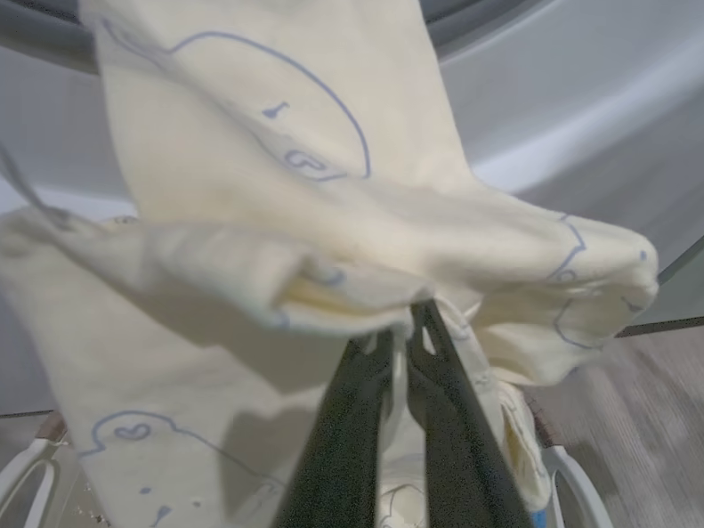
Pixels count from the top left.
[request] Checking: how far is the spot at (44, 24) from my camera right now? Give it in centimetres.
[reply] 15.2 centimeters
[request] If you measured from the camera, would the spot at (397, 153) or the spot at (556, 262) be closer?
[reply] the spot at (556, 262)
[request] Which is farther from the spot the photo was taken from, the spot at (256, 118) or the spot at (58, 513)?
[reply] the spot at (58, 513)
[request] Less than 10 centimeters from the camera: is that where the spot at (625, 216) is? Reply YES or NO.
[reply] NO
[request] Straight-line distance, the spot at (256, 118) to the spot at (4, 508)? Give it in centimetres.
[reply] 23.4 centimeters
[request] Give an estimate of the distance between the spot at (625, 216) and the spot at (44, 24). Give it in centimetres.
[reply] 28.5 centimeters
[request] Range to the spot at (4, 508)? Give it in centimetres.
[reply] 23.7 centimeters
